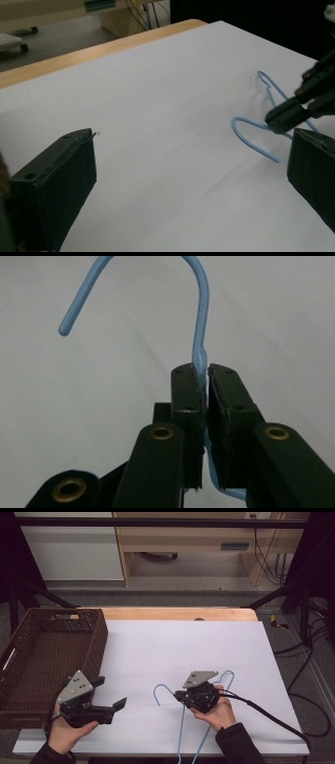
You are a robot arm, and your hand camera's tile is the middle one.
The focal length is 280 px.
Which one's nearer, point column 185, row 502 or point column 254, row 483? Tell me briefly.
Point column 254, row 483 is the nearer one.
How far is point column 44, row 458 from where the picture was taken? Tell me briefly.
Somewhere near 0.159 m.
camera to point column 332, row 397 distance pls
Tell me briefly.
I'd say 0.164 m.
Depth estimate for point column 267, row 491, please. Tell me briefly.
Roughly 0.065 m.
